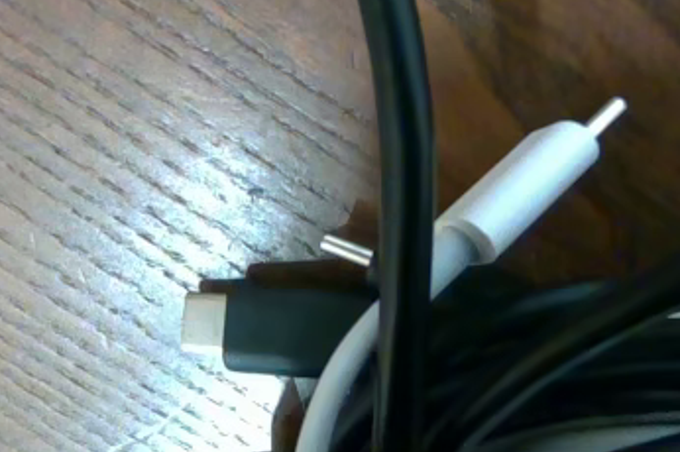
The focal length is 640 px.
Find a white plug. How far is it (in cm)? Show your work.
Pixel: (515, 193)
Edge pixels: (468, 236), (613, 98)
Size in the image = sqrt((613 - 468)**2 + (236 - 98)**2) = 200 px
True size ~ 2.3 cm
Distance from the camera = focal length * true size / size in the image = 640 * 2.3 / 200 = 7.4 cm
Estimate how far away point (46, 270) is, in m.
0.09
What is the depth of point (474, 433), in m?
0.07
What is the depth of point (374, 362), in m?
0.08
